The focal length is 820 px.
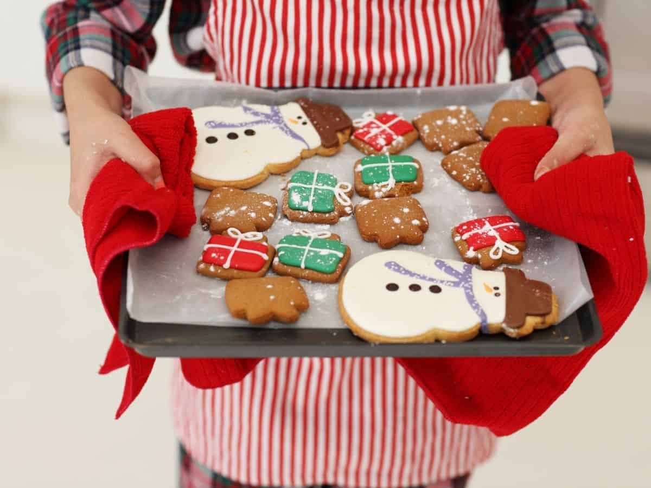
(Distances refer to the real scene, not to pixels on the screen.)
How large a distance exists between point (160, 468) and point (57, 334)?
0.35 m

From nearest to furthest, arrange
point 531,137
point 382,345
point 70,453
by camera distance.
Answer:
point 382,345 → point 531,137 → point 70,453

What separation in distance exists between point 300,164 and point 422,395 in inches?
12.3

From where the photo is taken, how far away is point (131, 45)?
0.91 metres

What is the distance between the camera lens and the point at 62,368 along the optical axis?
1520 mm

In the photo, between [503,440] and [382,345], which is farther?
[503,440]

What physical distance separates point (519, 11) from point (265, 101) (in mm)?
347

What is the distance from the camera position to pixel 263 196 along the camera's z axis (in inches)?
28.7

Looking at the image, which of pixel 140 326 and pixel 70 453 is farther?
pixel 70 453

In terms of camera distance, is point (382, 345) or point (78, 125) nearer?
point (382, 345)

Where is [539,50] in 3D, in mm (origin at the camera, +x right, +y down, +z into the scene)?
(244, -221, 933)

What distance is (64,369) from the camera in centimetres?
152

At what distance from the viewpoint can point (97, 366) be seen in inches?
60.6

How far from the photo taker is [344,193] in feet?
2.44

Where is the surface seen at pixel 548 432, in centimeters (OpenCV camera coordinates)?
(41, 35, 150)

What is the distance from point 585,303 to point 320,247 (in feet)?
0.70

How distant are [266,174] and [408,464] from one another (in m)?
0.42

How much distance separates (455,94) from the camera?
865 millimetres

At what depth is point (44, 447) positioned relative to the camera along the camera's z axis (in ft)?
4.61

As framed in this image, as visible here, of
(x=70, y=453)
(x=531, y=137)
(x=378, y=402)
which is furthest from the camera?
(x=70, y=453)

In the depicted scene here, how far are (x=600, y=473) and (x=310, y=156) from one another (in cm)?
94

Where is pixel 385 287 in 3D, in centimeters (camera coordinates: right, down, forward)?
(5, 3, 64)

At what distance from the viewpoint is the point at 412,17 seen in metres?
0.84
